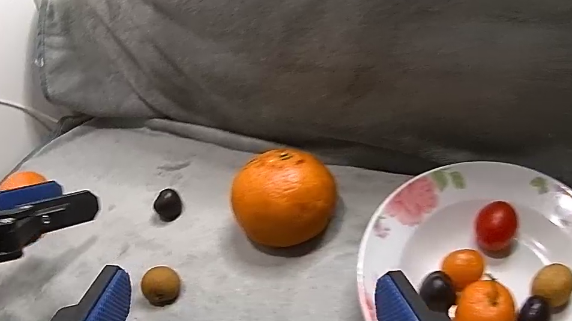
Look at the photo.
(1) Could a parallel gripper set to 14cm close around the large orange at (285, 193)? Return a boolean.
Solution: true
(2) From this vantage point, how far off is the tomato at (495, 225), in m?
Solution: 0.193m or so.
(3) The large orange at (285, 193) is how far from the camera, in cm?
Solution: Somewhere near 23.0cm.
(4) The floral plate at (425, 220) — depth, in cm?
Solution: 22.4cm, roughly.
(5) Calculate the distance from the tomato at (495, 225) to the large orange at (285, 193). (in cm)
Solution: It's about 13.8cm.
